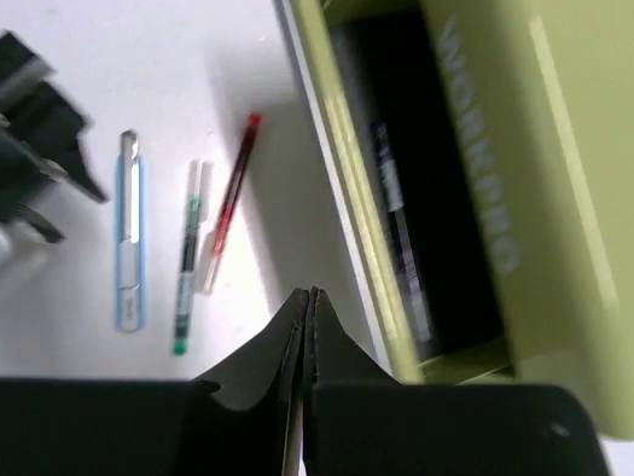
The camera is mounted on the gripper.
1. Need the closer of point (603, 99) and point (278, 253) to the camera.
point (603, 99)
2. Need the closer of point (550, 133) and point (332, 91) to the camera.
point (550, 133)
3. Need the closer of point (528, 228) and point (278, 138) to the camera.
point (528, 228)
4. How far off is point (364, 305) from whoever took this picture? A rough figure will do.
241 millimeters
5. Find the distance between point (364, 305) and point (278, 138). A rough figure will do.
185 millimeters
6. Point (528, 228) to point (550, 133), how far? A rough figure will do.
43 millimeters
